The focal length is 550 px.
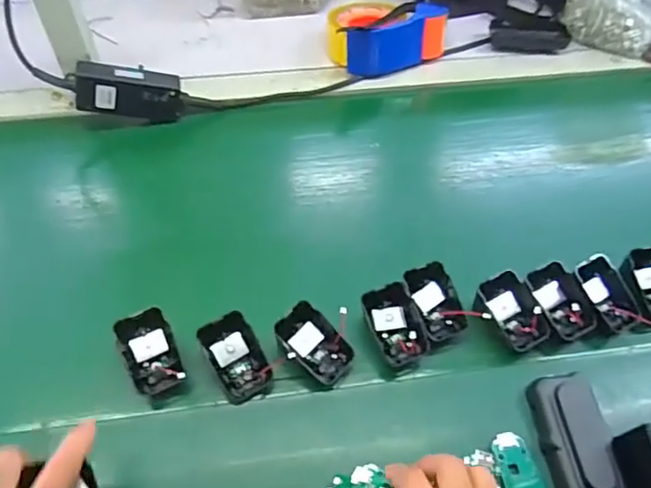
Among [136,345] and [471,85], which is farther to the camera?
[471,85]

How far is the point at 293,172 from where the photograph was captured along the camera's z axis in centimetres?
85.0

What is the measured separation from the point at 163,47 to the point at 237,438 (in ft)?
1.897

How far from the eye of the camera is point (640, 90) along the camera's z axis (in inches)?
31.46

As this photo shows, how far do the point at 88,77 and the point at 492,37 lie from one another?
21.54 inches

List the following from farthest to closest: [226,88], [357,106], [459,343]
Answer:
1. [357,106]
2. [226,88]
3. [459,343]

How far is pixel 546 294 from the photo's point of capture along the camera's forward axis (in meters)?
0.535

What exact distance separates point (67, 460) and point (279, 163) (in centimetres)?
56.4

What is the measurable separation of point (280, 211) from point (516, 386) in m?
0.519

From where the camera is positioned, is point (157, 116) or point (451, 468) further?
point (157, 116)

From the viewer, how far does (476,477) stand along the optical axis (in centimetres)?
36.6

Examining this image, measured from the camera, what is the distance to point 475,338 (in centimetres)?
50.4

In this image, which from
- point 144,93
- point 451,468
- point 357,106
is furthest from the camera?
point 357,106

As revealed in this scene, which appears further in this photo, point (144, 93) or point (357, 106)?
point (357, 106)

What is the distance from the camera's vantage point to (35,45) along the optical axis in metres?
0.602

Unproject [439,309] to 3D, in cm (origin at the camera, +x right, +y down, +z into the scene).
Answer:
(10.7, 6.1, 51.6)

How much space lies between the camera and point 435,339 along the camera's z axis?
1.608 feet

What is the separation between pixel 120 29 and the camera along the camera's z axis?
2.653 feet

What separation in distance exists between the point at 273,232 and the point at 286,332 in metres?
0.460

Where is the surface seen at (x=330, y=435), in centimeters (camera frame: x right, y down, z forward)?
(0.4, 15.3, 43.4)

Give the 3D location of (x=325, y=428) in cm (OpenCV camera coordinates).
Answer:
(0.0, 14.8, 43.7)

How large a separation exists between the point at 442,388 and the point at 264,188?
0.482 meters

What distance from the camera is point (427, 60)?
2.489ft
